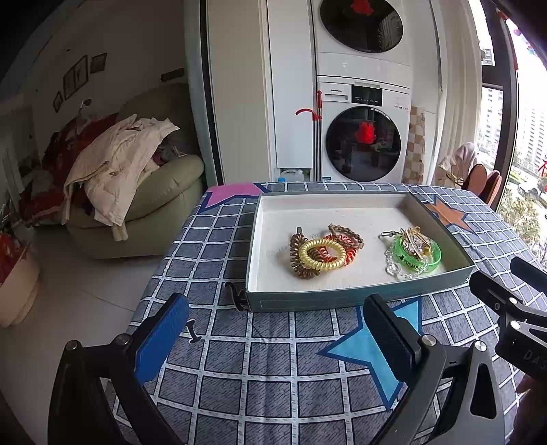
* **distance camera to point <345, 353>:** 7 inches.
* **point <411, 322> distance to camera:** 7 inches.
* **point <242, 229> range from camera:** 13 inches.
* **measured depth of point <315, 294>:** 7 inches.
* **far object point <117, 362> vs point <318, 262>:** Point <318, 262>.
